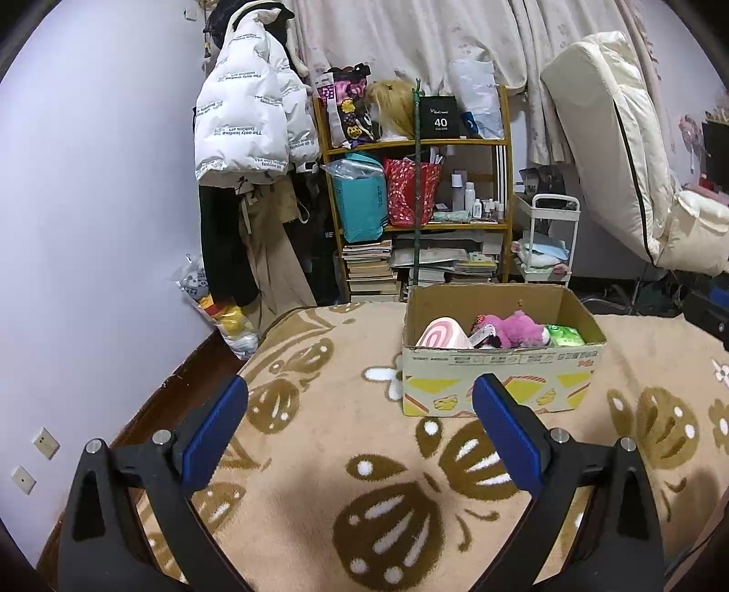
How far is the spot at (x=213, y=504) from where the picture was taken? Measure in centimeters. About 23.3 cm
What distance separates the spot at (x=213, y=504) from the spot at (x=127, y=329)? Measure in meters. About 0.861 m
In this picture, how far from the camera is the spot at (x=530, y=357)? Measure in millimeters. About 241 mm
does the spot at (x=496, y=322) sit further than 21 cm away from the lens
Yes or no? Yes
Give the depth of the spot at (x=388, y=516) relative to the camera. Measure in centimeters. About 21.2 cm
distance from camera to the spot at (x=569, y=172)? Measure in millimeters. About 930 mm
